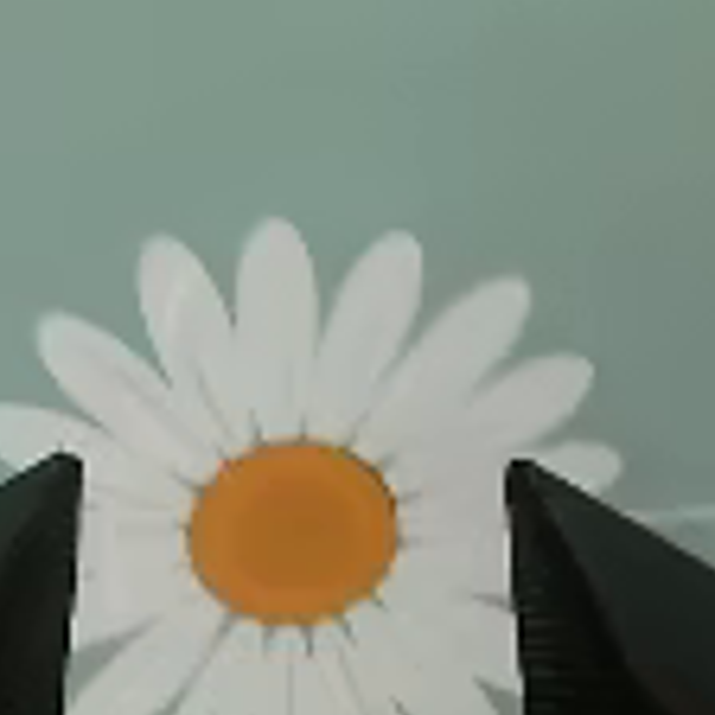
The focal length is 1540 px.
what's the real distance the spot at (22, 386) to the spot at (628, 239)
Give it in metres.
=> Approximately 0.109m.
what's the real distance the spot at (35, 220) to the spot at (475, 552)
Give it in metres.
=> Approximately 0.100m.
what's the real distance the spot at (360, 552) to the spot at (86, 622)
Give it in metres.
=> Approximately 0.052m.
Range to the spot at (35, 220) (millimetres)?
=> I'd estimate 257mm.
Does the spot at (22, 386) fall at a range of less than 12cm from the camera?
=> Nope
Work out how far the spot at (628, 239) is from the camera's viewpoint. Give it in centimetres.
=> Around 26.9cm.
